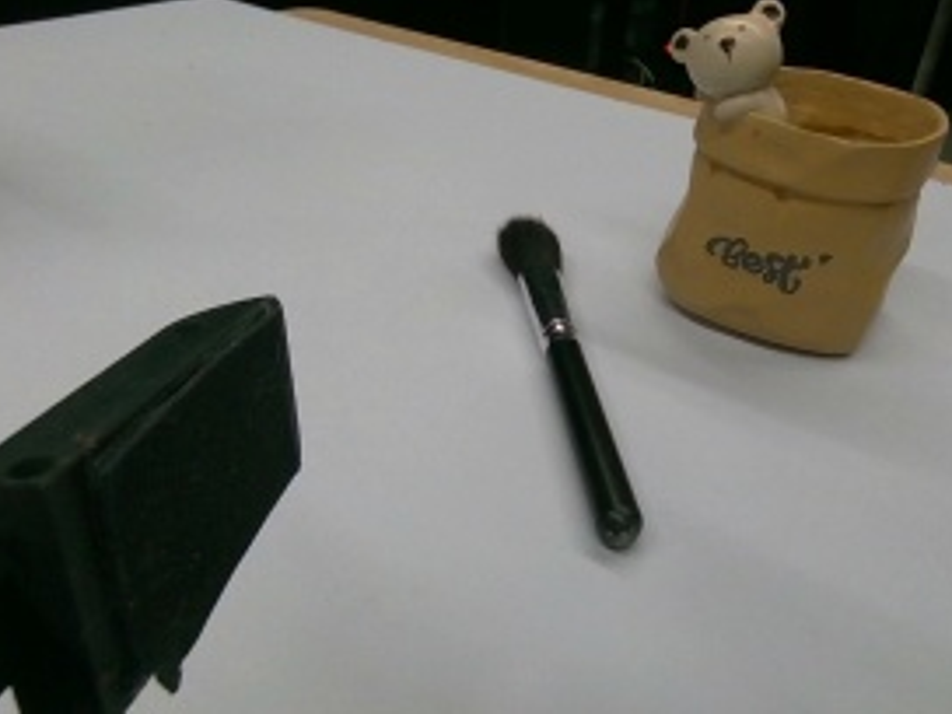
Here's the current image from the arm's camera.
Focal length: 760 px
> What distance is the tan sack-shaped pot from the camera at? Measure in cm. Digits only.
23.8
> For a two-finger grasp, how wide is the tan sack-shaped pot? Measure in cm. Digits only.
7.2
